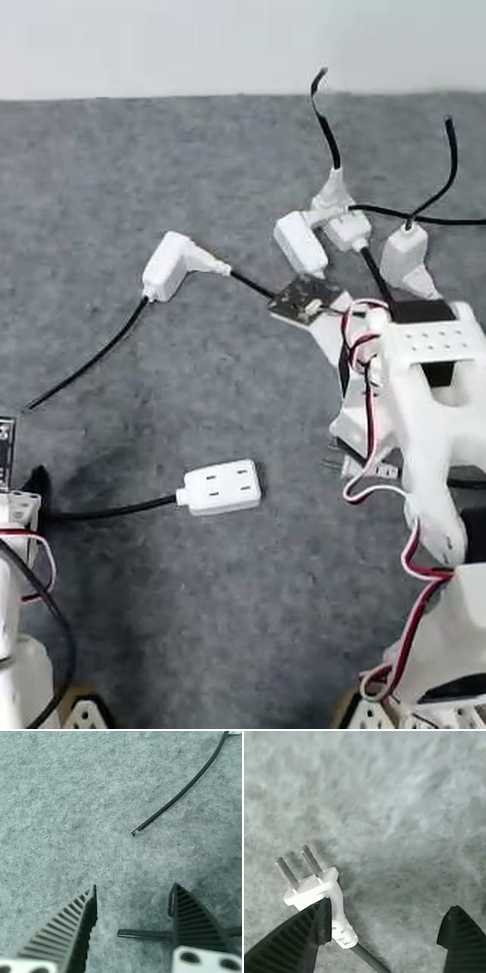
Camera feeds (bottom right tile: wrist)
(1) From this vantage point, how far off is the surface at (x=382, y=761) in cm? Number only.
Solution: 11.0
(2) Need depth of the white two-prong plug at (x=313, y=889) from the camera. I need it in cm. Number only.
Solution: 12.2
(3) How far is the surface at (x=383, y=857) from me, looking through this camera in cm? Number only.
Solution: 12.6
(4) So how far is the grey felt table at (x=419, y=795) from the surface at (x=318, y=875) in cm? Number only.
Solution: 5.3
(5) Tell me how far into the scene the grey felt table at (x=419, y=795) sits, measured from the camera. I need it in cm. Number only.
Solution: 11.5
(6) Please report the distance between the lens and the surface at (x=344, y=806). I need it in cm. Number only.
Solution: 11.7
